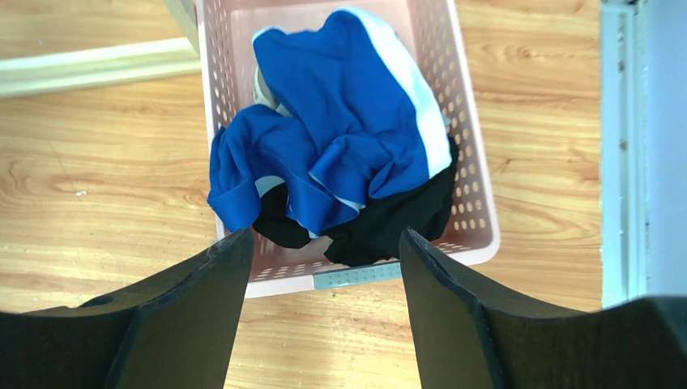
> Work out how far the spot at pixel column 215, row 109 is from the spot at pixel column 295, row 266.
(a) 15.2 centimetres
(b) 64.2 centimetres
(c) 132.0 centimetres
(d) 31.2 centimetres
(a)
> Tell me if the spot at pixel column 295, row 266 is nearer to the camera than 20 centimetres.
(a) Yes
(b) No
(b)
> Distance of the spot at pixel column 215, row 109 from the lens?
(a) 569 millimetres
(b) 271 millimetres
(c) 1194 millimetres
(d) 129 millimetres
(b)
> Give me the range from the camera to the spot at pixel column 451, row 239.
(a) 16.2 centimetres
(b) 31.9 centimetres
(b)
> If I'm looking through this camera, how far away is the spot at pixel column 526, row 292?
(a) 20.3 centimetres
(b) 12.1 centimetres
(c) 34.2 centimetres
(c)
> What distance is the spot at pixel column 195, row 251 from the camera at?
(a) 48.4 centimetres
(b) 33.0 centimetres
(b)
